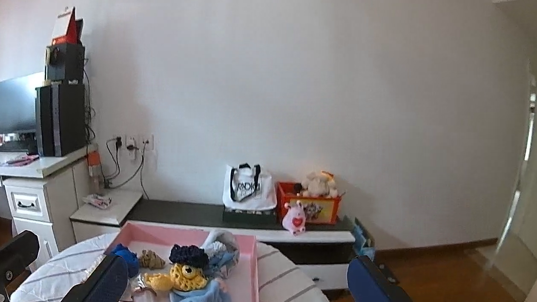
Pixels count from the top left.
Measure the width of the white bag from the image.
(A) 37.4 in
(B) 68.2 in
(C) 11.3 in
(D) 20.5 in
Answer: (C)
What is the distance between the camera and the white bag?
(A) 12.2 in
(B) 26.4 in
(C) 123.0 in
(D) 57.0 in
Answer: (D)
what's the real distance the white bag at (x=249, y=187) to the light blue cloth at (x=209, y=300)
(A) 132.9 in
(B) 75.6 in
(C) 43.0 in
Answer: (C)
